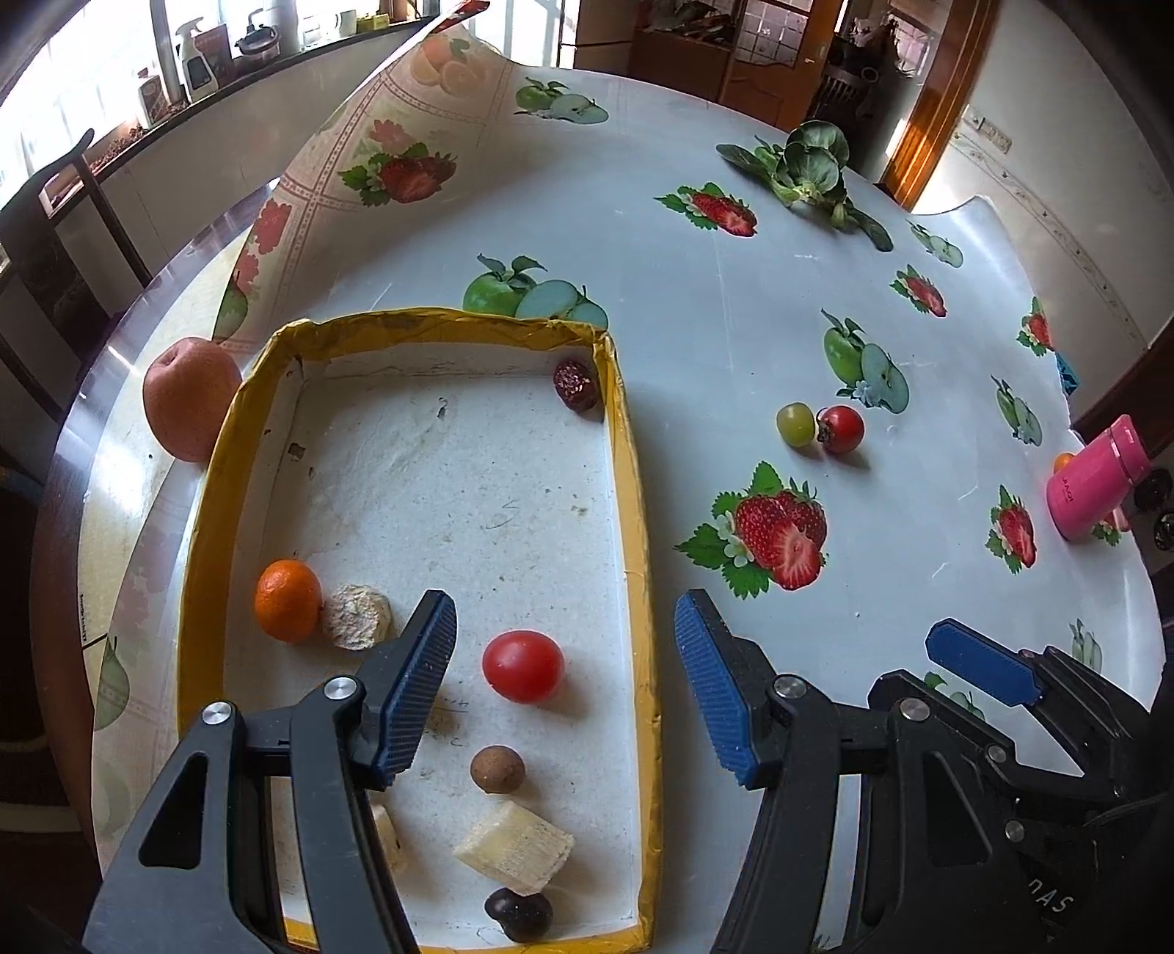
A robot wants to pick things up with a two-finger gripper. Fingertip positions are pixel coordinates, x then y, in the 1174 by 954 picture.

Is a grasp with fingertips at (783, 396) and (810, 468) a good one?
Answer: Yes

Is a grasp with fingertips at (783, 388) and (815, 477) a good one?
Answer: Yes

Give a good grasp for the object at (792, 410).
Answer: [[783, 404], [804, 458]]

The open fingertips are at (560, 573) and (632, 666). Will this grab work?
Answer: No

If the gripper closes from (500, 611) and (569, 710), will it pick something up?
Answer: Yes

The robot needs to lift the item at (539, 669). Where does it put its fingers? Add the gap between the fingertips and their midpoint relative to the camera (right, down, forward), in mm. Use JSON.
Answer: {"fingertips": [[461, 675], [588, 659]], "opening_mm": 54, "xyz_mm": [-17, 78, 177]}

